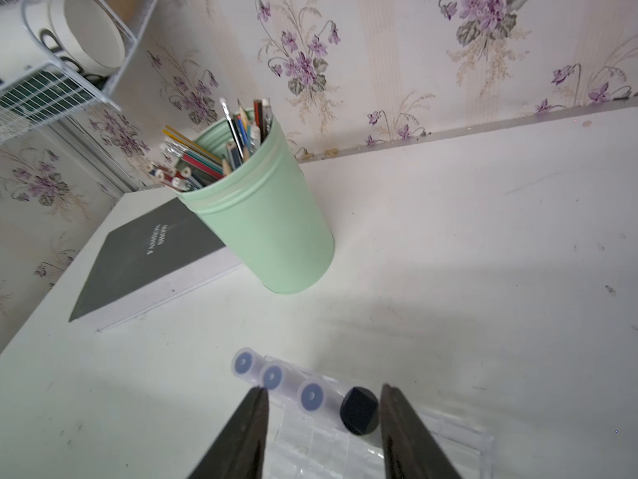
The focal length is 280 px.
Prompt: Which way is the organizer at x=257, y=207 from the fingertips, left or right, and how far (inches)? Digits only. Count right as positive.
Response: -2.1

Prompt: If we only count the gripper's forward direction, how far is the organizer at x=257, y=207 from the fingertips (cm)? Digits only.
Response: 15.5

